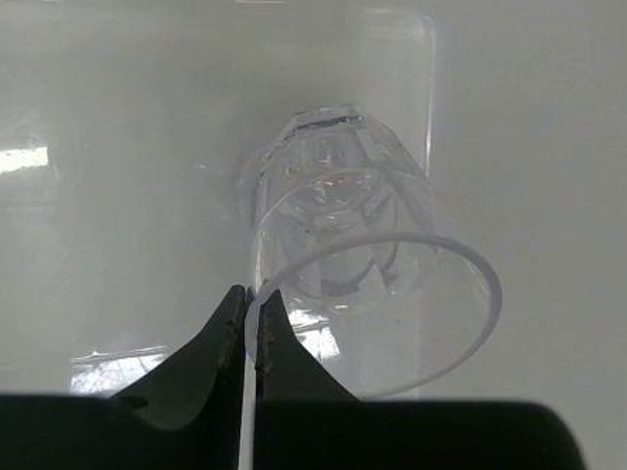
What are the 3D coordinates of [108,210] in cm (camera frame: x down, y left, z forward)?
(-1.1, 9.0, 24.1)

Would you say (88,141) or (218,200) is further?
(218,200)

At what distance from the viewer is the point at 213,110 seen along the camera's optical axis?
248mm

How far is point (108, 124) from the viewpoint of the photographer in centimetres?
23.3

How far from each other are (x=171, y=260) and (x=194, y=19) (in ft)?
0.353

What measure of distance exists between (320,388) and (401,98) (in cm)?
22.2

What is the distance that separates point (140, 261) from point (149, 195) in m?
0.031

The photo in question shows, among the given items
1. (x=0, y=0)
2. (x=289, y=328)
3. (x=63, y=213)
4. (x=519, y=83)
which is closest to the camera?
(x=289, y=328)

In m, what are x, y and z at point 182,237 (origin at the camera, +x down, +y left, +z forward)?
(0.001, 0.061, 0.256)

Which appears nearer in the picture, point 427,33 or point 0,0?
point 0,0

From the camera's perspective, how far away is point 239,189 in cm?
26.1

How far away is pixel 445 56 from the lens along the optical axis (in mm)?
284

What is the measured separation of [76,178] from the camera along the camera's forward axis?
0.763ft

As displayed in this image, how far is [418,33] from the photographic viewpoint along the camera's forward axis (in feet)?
0.905

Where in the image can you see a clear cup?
(370,271)

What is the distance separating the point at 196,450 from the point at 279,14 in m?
0.233

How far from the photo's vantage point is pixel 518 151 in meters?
0.312

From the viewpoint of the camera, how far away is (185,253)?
258 mm
